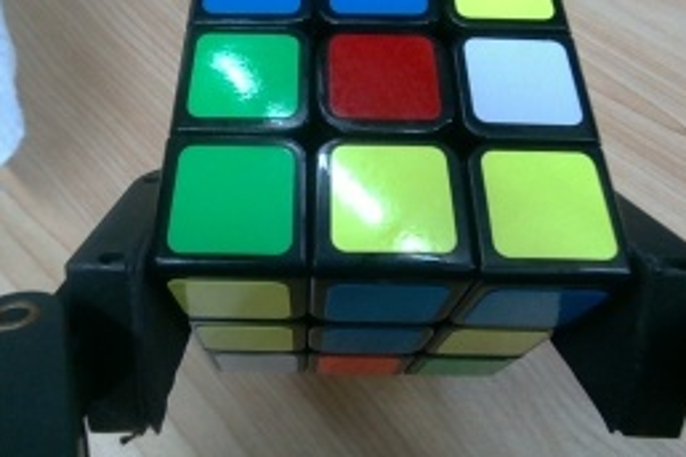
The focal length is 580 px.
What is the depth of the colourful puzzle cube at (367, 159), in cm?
6.5
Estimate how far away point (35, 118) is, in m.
0.184
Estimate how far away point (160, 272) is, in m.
0.064
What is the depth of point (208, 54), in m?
0.069
